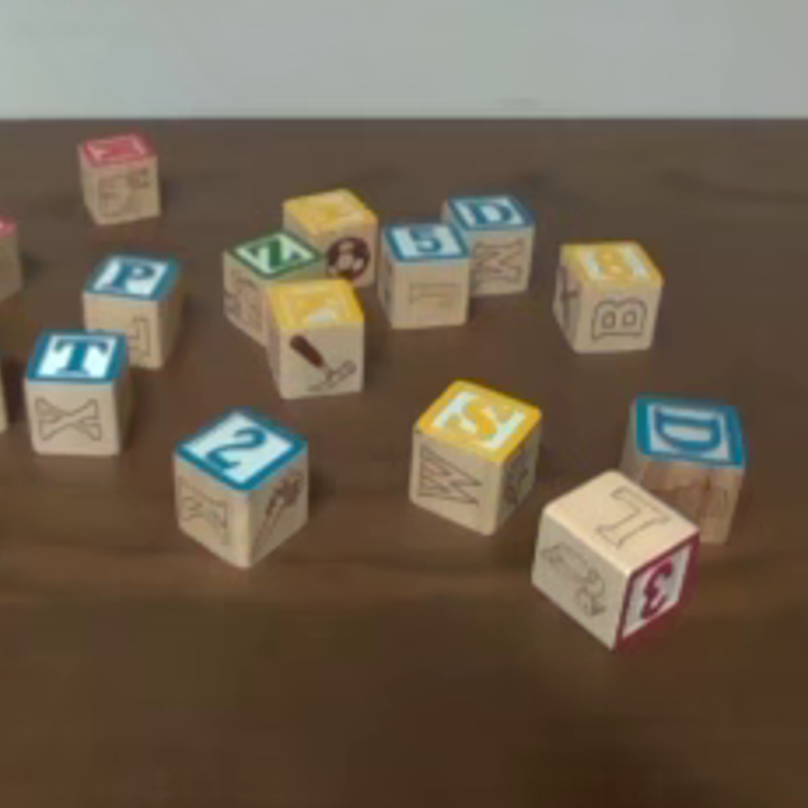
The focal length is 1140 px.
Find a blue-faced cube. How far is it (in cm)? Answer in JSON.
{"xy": [78, 365], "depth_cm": 37.5}
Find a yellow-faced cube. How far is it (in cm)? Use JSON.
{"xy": [473, 459], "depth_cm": 33.7}
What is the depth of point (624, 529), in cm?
30.6
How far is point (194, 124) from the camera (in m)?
0.623
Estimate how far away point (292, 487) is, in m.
0.337
